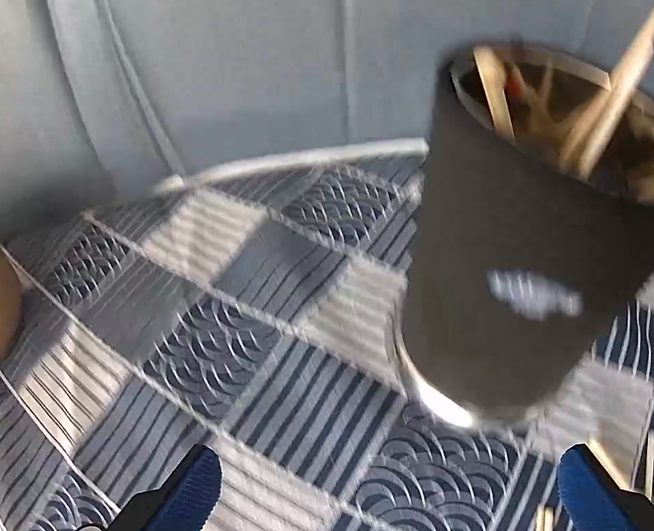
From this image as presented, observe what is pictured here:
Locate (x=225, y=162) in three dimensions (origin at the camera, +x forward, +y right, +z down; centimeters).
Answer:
(33.8, -8.6, -8.8)

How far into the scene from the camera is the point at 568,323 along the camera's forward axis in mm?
138

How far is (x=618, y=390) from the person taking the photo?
211 millimetres

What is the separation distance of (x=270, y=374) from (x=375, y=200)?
0.546ft

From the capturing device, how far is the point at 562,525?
0.534ft

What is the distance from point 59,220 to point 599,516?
42.3 centimetres

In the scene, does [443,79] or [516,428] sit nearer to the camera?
[443,79]

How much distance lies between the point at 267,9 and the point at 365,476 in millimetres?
298

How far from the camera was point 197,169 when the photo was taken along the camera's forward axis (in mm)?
337

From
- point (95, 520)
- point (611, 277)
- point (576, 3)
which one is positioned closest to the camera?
point (611, 277)

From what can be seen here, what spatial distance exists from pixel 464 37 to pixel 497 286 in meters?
0.240

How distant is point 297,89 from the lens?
301mm

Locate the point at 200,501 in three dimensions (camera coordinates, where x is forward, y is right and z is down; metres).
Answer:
(0.088, -0.033, 0.056)

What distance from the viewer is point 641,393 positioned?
0.680 feet

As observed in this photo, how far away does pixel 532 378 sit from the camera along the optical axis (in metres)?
0.175

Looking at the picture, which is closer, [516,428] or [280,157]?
[516,428]

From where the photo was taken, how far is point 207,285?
0.962 feet

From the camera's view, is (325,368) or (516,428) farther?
(325,368)

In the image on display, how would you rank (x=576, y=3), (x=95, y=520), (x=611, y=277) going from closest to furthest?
1. (x=611, y=277)
2. (x=95, y=520)
3. (x=576, y=3)

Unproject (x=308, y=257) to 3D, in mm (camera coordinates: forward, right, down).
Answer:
(301, -14, -6)

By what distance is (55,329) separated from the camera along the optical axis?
0.926 feet

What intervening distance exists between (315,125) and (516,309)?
0.242 meters

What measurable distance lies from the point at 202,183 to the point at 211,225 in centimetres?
4.4
